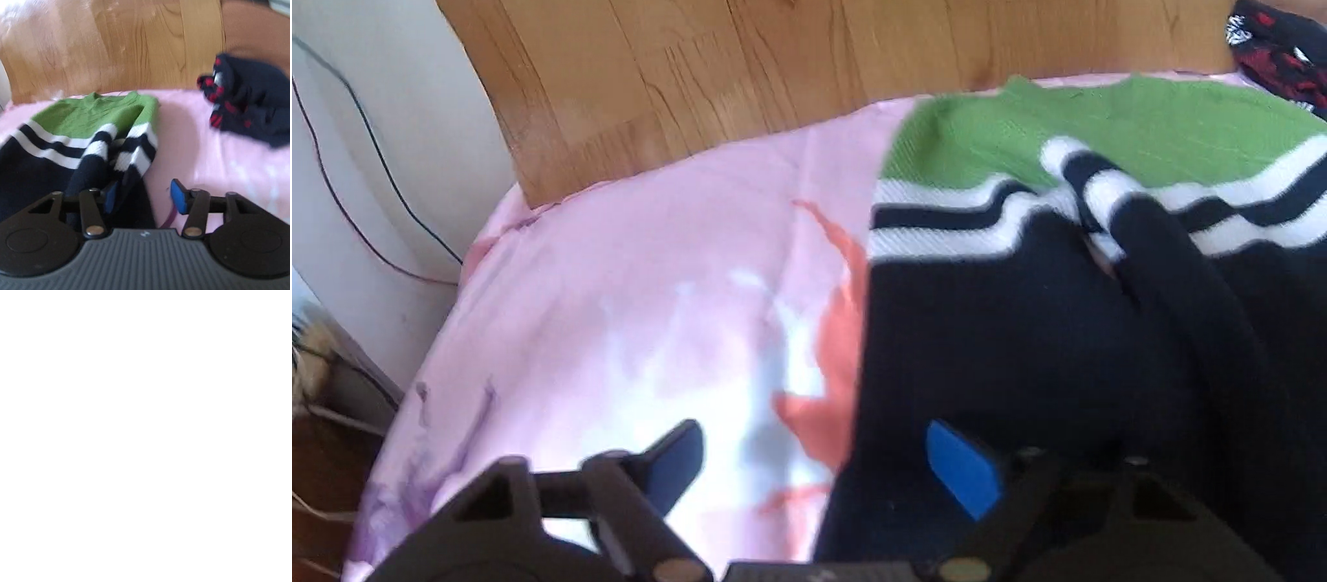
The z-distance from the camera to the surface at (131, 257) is 1.8 inches.
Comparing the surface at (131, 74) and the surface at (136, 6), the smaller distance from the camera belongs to the surface at (136, 6).
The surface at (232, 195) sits 3.2 inches from the camera.
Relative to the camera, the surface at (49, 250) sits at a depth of 1.6 inches.
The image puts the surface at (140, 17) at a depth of 10.5 inches.
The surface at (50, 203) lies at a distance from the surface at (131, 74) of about 13.6 inches.
